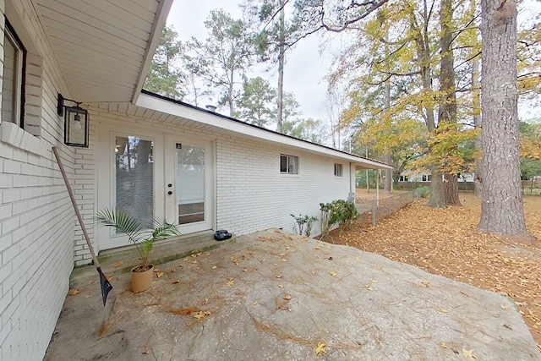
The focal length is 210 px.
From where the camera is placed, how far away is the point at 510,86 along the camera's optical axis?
15.2ft

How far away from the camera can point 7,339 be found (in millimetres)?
1075

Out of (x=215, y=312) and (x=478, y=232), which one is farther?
(x=478, y=232)

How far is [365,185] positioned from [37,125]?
31375 millimetres

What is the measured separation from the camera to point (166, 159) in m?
3.86

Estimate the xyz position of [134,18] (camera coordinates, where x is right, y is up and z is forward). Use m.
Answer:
(-0.93, 1.12, 1.43)

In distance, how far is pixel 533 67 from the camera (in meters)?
6.27

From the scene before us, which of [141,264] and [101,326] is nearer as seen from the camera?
[101,326]

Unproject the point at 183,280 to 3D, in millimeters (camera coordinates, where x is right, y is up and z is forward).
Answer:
(-1152, -1326, 2773)

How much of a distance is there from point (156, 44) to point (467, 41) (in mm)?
11329

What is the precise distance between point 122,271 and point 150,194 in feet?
4.27

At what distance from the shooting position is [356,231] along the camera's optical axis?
7.63 meters

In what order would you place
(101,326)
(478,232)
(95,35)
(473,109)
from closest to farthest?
1. (95,35)
2. (101,326)
3. (478,232)
4. (473,109)

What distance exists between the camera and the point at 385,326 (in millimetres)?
2014

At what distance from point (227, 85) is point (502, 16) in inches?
524

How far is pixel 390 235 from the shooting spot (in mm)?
6266

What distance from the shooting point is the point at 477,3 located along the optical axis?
7188 mm

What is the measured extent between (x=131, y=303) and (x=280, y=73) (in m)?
12.6

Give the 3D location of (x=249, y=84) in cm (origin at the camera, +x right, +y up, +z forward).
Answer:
(-149, 693, 1501)

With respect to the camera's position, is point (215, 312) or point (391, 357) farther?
point (215, 312)

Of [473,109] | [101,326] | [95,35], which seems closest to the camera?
[95,35]

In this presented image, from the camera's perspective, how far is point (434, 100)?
310 inches

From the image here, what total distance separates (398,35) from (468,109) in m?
4.18
